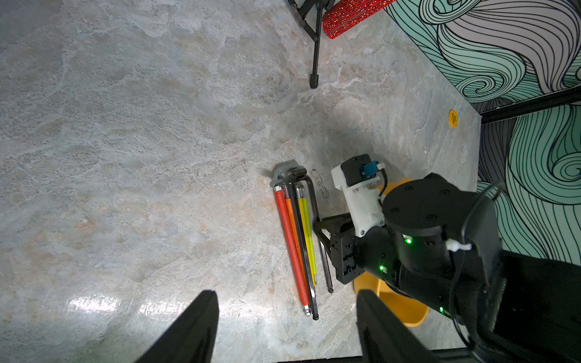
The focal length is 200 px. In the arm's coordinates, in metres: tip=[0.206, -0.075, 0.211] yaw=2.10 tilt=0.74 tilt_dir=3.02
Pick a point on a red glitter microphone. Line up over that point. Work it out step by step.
Red glitter microphone: at (349, 11)
Where the gripper would land: (213, 237)
Error right in the picture ≈ 0.165 m
Error up in the picture ≈ 0.306 m
Picture right, in the arm's axes = (cos(yaw), sin(yaw)) = (cos(2.10), sin(2.10)) = (-0.505, 0.863)
Picture up, in the arm's axes = (-sin(yaw), cos(yaw)) = (-0.863, -0.505)
Move = error right * picture right + error up * picture up = 0.165 * (-0.505, 0.863) + 0.306 * (-0.863, -0.505) = (-0.347, -0.012) m
Goal = tip + move = (0.206, -0.075) + (-0.347, -0.012) = (-0.141, -0.087) m
Length of the move = sqrt((-0.347)^2 + (-0.012)^2) = 0.347 m
Lined up to begin with (within 0.02 m)? 0.347 >= 0.02, so no
